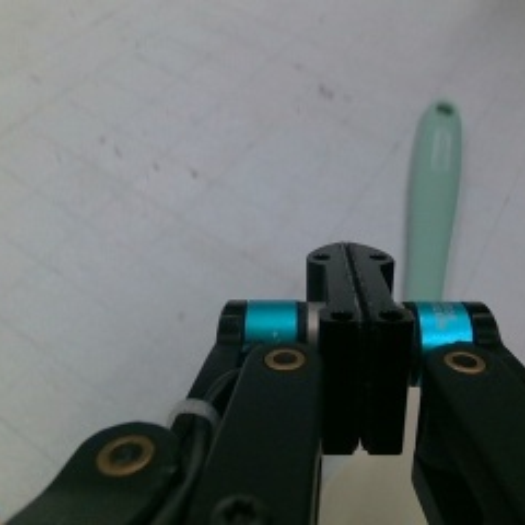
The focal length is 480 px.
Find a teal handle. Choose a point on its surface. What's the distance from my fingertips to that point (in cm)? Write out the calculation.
Where the fingertips would meet: at (340, 294), depth ≈ 11.4 cm
Teal handle: at (434, 167), depth ≈ 18.7 cm
Ahead = object depth − fingertip depth = 18.7 − 11.4 = 7.3 cm
Right of the fingertips ≈ 4.3 cm
Down from the fingertips ≈ -4.5 cm
Total distance = √(ahead² + right² + down²) = √(7.3² + 4.3² + (-4.5)²) = 9.6 cm
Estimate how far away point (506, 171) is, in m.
0.194
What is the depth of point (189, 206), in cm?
16.8
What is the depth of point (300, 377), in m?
0.063
